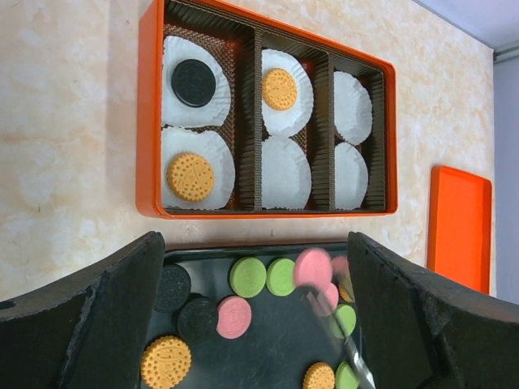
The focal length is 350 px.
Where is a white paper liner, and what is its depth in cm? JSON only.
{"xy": [182, 115], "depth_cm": 34.8}
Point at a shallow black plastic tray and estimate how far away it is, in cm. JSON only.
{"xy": [263, 360], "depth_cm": 40.4}
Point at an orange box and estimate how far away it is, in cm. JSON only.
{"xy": [232, 32], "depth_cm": 36.3}
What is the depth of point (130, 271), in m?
0.110
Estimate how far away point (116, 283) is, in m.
0.099
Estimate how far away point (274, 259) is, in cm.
41.5
